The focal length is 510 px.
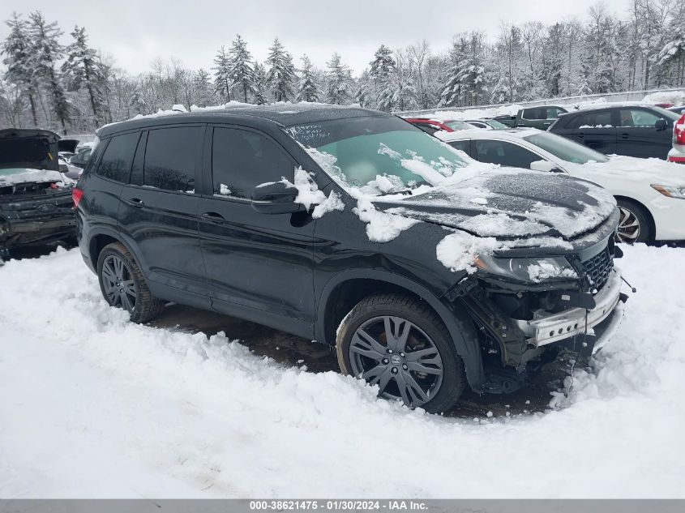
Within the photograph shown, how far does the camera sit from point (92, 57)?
168ft

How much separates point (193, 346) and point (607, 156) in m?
6.41

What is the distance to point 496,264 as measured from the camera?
2.86 metres

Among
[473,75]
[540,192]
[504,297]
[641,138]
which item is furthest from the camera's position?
[473,75]

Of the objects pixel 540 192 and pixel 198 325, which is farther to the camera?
pixel 198 325

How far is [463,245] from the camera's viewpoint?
2.93 meters

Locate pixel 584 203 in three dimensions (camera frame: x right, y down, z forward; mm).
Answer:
(1641, -358, 3494)

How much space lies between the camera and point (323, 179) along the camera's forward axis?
3533mm

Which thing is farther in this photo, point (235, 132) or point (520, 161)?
point (520, 161)

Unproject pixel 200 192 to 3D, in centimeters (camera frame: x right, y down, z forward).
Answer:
(-115, -52, 415)

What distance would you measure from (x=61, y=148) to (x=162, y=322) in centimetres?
1164

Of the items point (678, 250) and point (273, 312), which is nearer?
point (273, 312)

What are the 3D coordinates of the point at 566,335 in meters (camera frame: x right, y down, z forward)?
(1.31, 0.46, 3.01)

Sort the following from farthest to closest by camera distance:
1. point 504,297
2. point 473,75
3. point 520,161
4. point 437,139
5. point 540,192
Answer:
point 473,75 → point 520,161 → point 437,139 → point 540,192 → point 504,297

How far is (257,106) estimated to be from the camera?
15.0 ft

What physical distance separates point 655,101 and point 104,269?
33076mm

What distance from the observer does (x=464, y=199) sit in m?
3.40

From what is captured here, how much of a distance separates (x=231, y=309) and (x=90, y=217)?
219cm

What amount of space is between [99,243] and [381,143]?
325 cm

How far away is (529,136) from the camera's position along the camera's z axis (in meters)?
7.36

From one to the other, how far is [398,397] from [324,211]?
1.33 m

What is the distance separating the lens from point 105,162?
5.19 meters

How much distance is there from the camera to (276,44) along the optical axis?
6078cm
